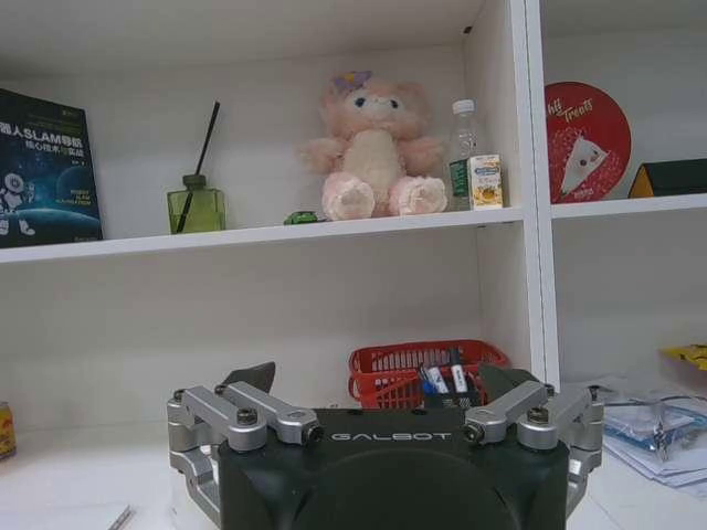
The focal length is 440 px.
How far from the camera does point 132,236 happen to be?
76.7 cm

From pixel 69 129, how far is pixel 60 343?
0.401m

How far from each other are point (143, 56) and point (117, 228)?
30.8cm

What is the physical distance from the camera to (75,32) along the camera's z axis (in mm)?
655

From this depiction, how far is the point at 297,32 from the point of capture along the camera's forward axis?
27.86 inches

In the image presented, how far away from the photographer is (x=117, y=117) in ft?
2.636

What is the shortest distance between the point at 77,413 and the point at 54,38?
0.664m

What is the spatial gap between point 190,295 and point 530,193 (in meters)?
0.618

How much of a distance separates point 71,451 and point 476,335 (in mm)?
745

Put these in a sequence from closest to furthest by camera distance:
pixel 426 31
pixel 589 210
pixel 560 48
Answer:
1. pixel 589 210
2. pixel 426 31
3. pixel 560 48

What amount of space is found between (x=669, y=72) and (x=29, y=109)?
1.124m

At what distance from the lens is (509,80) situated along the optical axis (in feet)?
1.947

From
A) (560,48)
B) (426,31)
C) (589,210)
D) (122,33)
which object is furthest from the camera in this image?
(560,48)

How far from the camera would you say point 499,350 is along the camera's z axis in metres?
0.735

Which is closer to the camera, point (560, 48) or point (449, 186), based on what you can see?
point (449, 186)

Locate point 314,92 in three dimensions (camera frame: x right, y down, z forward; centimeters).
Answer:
(-7.6, -33.2, 80.1)

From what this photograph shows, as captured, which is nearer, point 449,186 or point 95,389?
point 449,186

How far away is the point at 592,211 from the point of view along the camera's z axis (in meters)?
0.580

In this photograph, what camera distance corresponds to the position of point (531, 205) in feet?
1.912

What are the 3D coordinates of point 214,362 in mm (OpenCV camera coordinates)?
(-270, 174, 833)

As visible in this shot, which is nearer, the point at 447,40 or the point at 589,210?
the point at 589,210

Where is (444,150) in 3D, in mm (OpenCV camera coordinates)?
(146, -199, 713)

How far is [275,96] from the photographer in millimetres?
802
